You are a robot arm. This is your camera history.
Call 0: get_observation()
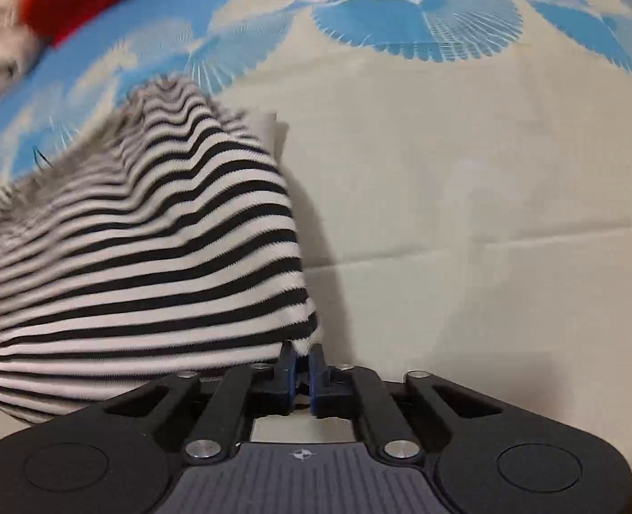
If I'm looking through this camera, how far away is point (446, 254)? ~8.2 in.
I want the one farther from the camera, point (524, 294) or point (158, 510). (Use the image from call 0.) Point (524, 294).
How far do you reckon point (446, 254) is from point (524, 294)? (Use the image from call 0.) ~2.4 in.
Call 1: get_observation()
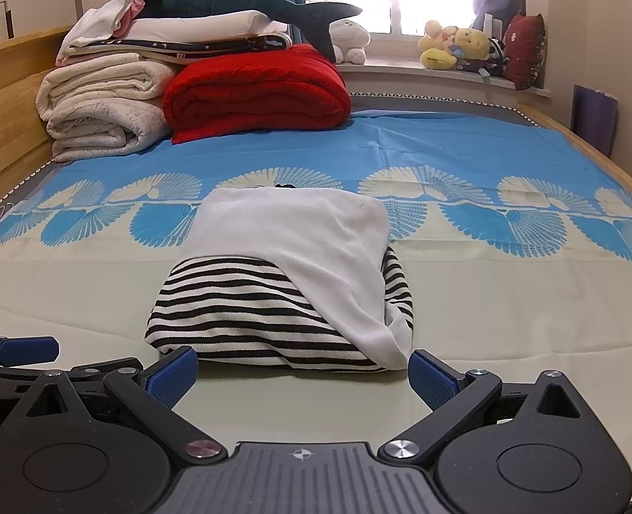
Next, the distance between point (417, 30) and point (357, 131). ~60.1 in.
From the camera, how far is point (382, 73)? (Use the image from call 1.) ~49.9 in.
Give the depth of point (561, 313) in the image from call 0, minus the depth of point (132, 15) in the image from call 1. -25.9 in.
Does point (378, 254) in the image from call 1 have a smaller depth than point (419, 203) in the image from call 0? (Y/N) N.
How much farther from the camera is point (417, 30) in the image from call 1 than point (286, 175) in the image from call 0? 60.4 in.
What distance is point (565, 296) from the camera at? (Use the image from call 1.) ~14.9 in.
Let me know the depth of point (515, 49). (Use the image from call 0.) ~10.2 in.
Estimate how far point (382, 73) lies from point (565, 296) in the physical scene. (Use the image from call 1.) ~48.0 in.
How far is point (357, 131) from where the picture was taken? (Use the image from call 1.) ~36.8 in.
